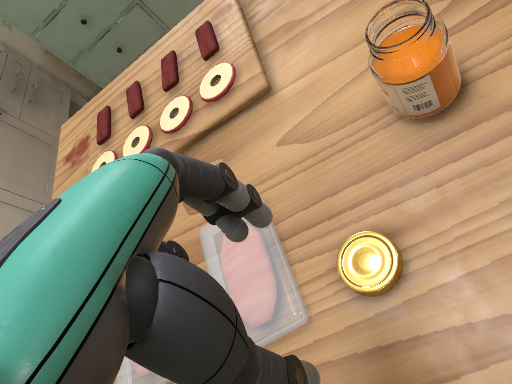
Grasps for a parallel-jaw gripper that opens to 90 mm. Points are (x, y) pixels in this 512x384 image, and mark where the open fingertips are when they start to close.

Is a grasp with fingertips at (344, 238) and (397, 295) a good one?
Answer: Yes

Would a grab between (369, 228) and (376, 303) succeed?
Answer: Yes

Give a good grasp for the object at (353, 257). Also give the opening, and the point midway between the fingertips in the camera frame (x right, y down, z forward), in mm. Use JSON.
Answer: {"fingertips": [[345, 298], [396, 230]], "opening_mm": 81, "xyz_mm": [109, 69, 360]}

